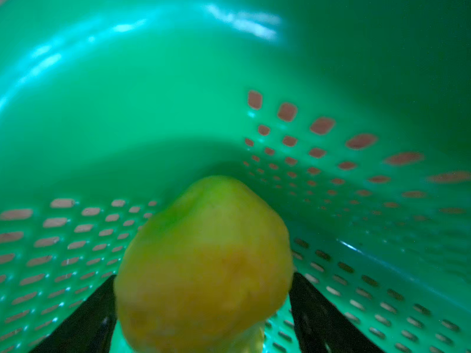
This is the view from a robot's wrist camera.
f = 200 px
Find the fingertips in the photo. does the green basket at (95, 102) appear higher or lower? Higher
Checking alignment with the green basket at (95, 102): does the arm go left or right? Left
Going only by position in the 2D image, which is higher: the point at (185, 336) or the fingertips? The fingertips
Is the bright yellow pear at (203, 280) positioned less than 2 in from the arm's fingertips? Yes
